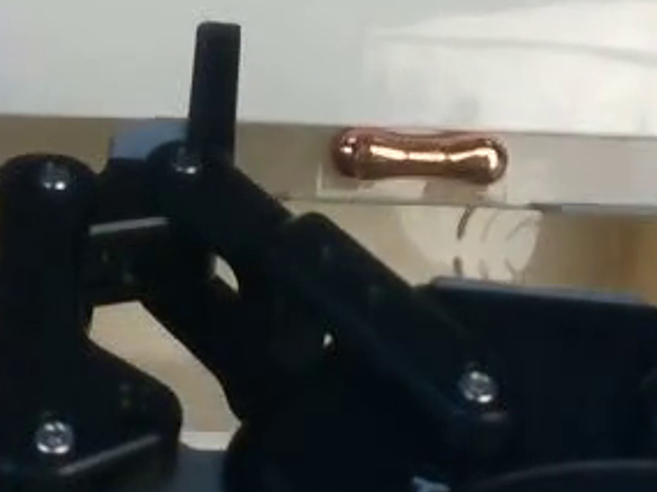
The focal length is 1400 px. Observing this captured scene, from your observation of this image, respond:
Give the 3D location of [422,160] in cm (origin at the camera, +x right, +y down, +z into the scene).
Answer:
(2.3, -2.1, 34.9)

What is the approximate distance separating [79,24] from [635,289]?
35.5 centimetres

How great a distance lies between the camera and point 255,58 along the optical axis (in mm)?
342

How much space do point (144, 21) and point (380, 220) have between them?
0.283 meters

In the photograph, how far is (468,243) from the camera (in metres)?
0.617

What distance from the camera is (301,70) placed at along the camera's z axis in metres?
0.343

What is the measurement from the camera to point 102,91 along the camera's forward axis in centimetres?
33.6

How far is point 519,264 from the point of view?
0.621m

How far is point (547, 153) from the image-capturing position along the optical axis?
0.356 m

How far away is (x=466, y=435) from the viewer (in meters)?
0.132

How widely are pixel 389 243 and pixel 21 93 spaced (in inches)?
11.73

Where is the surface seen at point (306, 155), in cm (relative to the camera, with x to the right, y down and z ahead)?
(-0.5, -2.2, 34.8)

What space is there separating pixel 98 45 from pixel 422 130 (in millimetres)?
81

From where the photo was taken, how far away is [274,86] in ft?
1.119

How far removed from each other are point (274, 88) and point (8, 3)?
6.7 cm

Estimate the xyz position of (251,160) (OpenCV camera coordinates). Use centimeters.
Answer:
(-1.9, -2.1, 34.8)

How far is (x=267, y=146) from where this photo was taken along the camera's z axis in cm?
34.6
